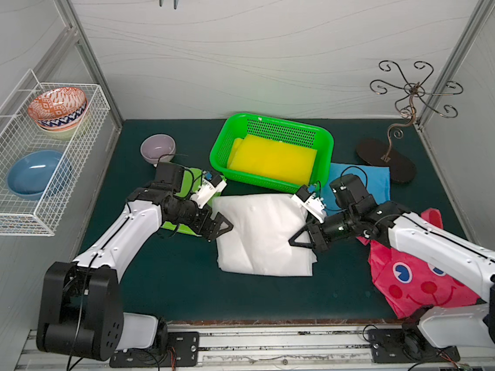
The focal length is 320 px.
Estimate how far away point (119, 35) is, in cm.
98.6
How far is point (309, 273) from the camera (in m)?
0.732
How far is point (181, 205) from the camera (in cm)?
73.4
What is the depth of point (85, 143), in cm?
71.6
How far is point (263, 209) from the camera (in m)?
0.777
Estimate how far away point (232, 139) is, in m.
1.140
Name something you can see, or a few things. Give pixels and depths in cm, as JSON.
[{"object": "dark metal jewelry stand", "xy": [391, 160], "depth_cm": 109.7}, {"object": "orange patterned bowl", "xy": [60, 108], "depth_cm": 75.0}, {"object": "blue bowl", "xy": [29, 175], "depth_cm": 67.1}]
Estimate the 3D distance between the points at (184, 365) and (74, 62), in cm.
90.1
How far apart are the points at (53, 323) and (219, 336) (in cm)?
46.5
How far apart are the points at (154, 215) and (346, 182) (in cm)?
38.6
